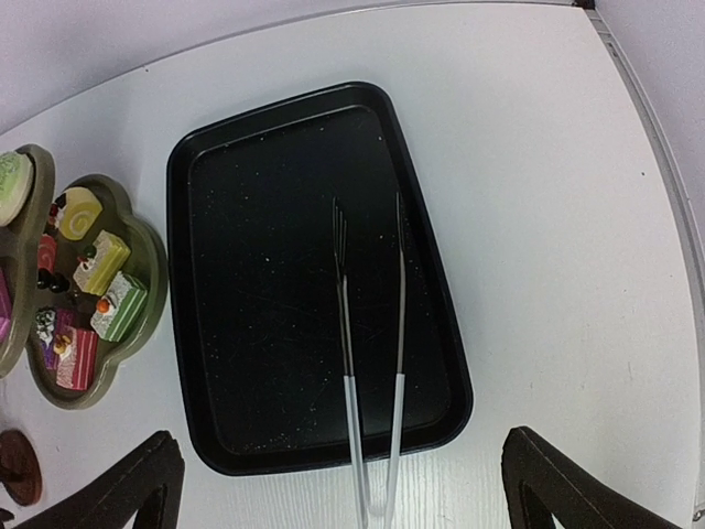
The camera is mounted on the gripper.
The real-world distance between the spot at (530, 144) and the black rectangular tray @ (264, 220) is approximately 27 cm.
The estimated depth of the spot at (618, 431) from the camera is 26 cm.
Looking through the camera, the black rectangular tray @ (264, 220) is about 36 cm away.
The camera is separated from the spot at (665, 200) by 29 cm.
